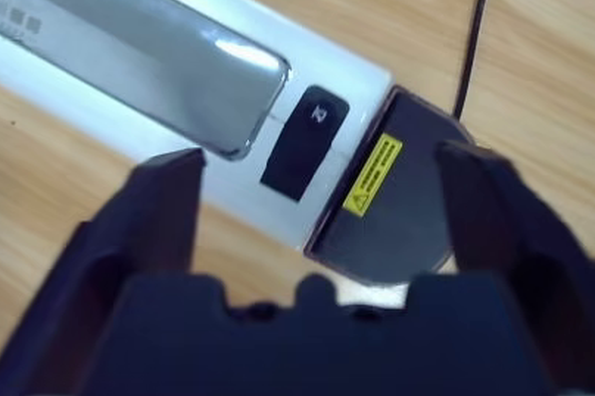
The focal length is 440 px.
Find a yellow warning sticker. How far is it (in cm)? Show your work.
Position in the image: (379, 165)
Opposite edges: (352, 211), (394, 137)
Size in pixels = √((394 - 352)² + (211 - 137)²) = 85 px
Real size ≈ 4.6 cm
Distance = focal length · real size / size in pixels = 440 · 4.6 / 85 = 23.8 cm
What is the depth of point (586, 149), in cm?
39.7
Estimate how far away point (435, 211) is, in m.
0.233
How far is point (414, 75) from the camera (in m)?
0.404
